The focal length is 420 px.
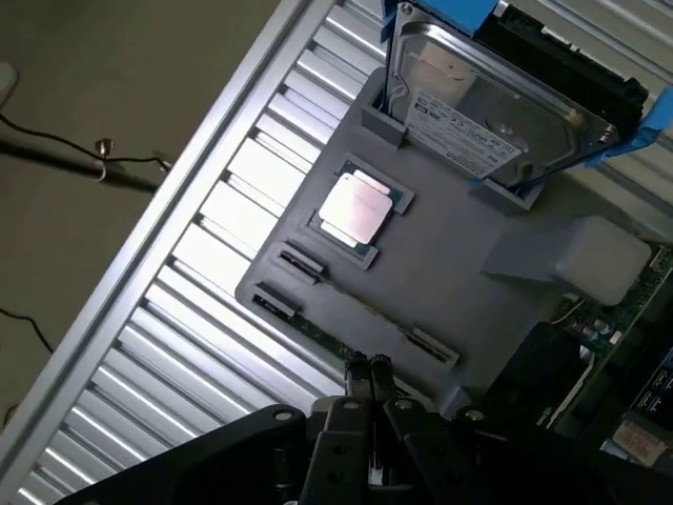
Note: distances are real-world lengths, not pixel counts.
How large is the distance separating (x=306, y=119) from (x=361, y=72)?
0.055 m

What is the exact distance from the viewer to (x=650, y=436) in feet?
0.838

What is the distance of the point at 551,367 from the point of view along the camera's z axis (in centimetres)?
23.4

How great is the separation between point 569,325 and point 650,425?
8.9 cm

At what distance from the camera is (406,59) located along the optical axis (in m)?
0.187

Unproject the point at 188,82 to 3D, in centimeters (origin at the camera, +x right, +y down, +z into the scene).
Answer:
(-40.9, -48.6, 114.5)

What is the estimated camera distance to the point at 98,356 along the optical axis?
326 mm

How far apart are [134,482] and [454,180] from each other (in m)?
0.274

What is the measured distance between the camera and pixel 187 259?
32.1 cm

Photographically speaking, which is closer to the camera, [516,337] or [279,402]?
[516,337]

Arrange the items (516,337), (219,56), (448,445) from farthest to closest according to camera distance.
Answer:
1. (219,56)
2. (516,337)
3. (448,445)

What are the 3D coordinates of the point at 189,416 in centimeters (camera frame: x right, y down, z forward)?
(-11.4, 12.4, 32.2)

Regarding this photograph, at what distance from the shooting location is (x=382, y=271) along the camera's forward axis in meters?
0.303

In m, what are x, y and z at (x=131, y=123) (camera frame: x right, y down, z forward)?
(-0.577, -0.379, 1.163)

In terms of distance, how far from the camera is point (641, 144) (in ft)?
0.499

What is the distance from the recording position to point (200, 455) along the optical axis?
8.5 cm

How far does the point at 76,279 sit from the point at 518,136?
50.75 inches

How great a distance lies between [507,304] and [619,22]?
22.3 cm

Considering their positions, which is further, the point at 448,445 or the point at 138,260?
the point at 138,260

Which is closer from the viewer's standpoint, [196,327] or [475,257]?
[475,257]

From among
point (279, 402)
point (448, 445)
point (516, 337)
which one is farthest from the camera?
point (279, 402)

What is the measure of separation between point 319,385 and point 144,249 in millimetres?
173

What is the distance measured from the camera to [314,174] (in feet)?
1.011
